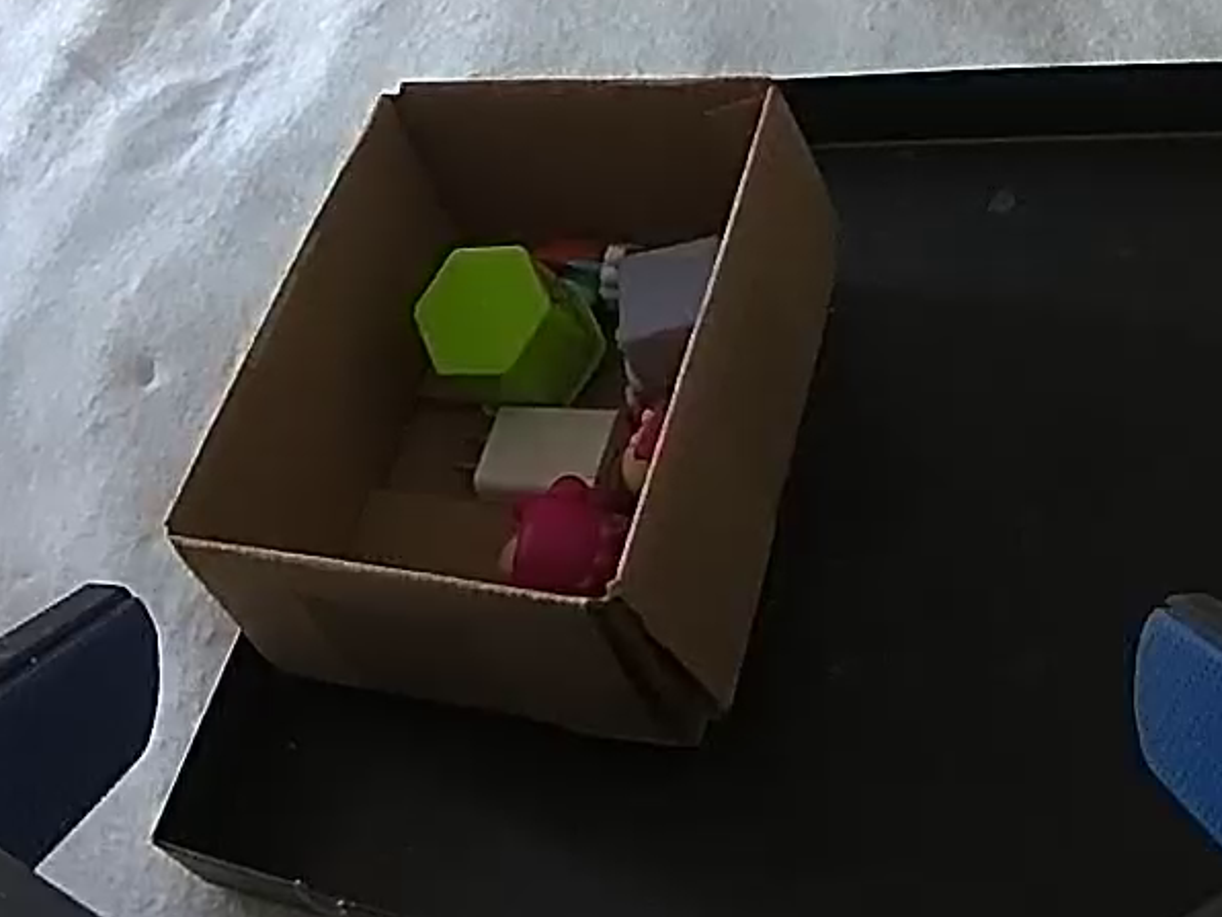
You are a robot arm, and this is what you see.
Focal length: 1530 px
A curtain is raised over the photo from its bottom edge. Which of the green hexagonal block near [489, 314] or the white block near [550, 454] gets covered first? the white block
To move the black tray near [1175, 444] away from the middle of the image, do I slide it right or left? right
